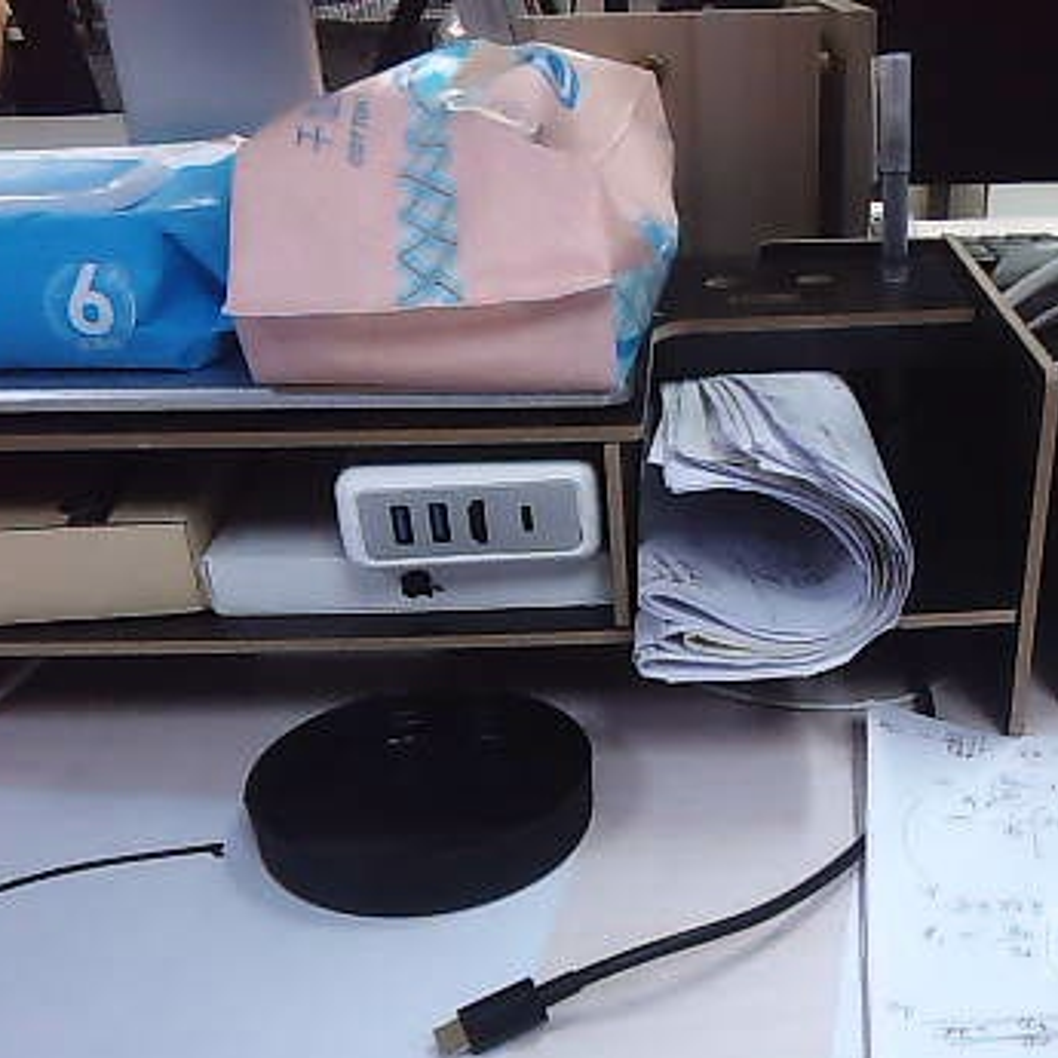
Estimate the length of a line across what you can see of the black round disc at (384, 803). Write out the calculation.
Physical size ~ 9.9 cm
Edges: (243, 803), (590, 803)
Size in pixels = 590 - 243 = 347 px
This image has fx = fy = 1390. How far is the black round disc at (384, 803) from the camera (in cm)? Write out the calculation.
Depth = focal length * physical size / size in pixels = 1390 * 9.9 / 347 = 39.7 cm
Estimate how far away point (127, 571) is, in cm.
43.3
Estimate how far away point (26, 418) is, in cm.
40.0
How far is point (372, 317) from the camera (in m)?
0.378
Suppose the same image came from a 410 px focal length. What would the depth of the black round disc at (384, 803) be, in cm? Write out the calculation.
Depth = focal length * physical size / size in pixels = 410 * 9.9 / 347 = 11.7 cm
